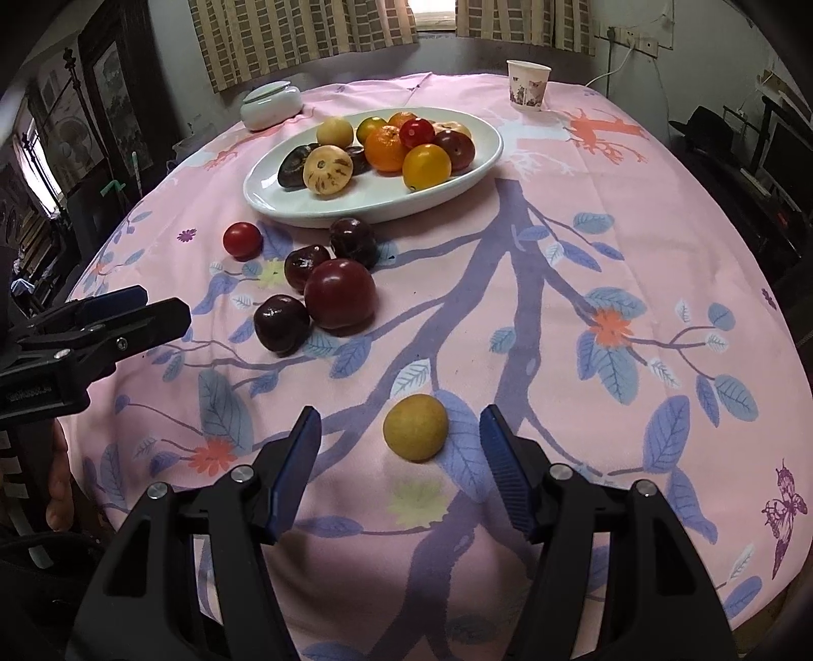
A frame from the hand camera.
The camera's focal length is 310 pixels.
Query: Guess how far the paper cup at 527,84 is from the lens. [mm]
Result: 341 mm
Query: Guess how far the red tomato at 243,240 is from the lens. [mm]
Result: 220 mm
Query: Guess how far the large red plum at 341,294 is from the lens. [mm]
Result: 158 mm
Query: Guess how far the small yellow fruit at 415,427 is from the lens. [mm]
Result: 120 mm
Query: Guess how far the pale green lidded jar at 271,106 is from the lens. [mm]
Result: 464 mm
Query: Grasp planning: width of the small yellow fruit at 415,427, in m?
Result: 0.029 m
